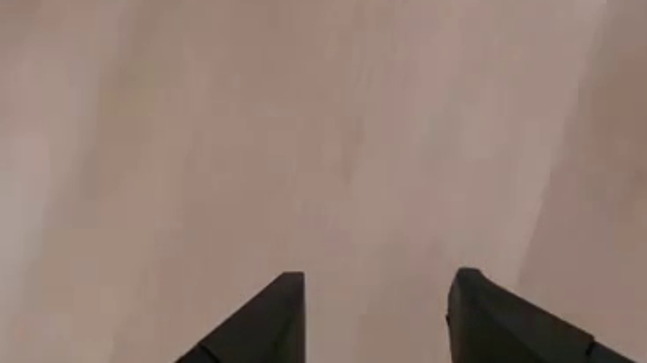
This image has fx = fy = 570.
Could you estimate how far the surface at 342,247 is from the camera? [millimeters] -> It's 221 mm away.
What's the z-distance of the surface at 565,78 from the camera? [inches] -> Approximately 8.7 in.
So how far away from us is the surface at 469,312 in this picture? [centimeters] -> Looks like 8.9 cm.
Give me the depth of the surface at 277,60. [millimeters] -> About 242 mm from the camera.
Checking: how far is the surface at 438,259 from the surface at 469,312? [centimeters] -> I get 12.7 cm.
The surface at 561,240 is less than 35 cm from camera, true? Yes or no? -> yes
